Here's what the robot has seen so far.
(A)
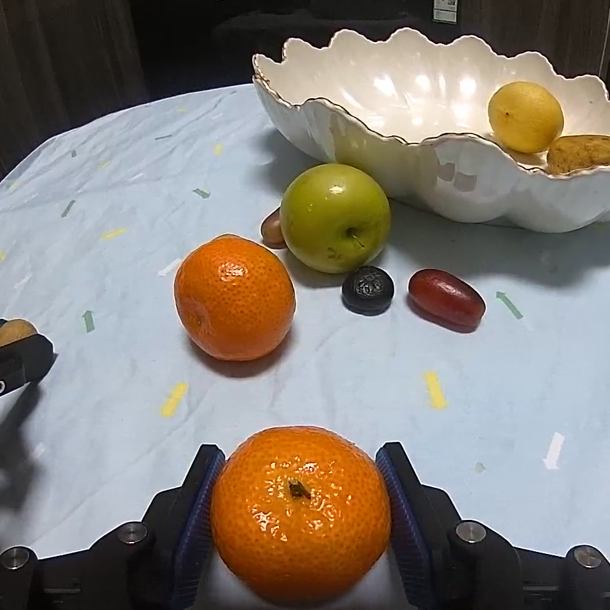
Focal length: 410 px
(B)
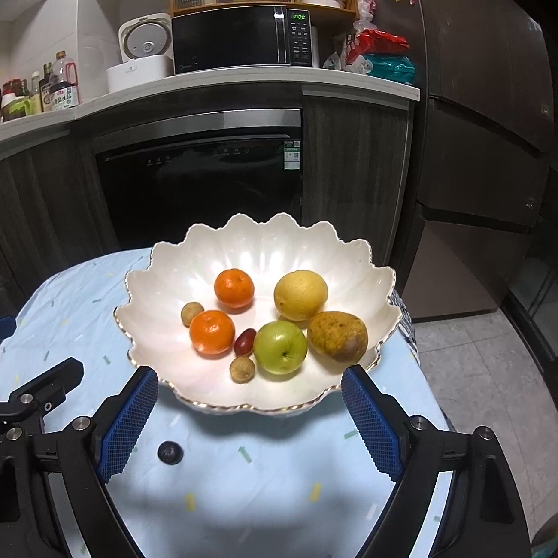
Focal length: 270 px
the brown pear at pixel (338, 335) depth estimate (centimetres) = 21.6
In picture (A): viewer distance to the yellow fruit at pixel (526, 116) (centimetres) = 20.9
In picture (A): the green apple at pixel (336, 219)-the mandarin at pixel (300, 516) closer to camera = mandarin
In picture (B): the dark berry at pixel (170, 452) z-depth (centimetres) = 18.3
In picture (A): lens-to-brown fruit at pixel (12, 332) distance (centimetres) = 14.8
